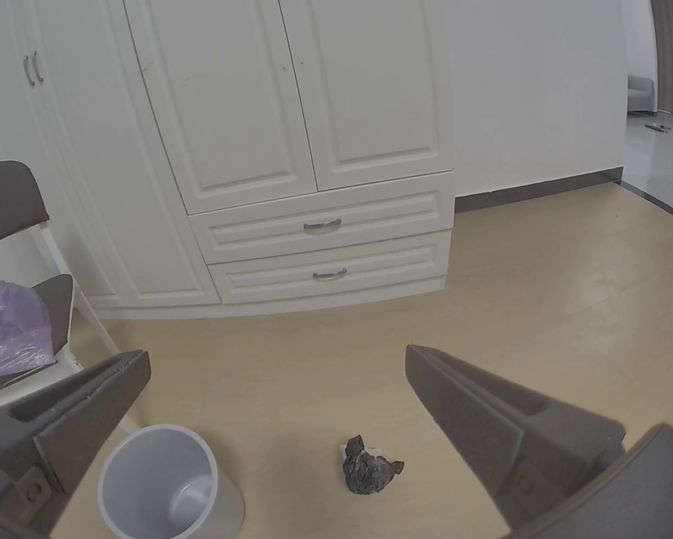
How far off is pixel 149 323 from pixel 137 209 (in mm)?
531

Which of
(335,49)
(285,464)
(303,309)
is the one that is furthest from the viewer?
(303,309)

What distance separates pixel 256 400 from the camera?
2.444 feet

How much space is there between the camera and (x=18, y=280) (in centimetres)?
76.7

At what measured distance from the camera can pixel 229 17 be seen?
17.95 inches

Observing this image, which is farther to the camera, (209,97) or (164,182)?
(164,182)

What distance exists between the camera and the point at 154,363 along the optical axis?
33.18 inches

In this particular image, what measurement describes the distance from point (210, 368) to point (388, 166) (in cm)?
81.6

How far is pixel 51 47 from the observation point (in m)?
0.363

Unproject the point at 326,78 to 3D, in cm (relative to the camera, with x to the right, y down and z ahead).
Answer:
(-0.5, -45.6, 58.1)

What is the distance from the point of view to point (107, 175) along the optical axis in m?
0.638

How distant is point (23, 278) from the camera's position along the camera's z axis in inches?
31.63

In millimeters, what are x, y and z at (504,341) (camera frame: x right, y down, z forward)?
(511, 227, 818)

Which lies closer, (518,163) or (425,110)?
(425,110)

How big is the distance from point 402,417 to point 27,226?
3.600 ft

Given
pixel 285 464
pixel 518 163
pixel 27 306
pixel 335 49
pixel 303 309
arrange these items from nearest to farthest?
1. pixel 27 306
2. pixel 335 49
3. pixel 285 464
4. pixel 303 309
5. pixel 518 163

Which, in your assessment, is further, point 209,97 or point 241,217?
point 241,217

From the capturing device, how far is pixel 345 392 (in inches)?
29.82

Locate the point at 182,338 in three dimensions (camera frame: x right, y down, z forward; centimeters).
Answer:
(-55.5, 27.9, 94.2)

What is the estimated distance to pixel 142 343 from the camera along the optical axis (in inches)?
35.79

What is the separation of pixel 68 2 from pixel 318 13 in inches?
28.89

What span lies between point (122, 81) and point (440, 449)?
1.220 metres

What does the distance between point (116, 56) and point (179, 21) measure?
8.27 inches
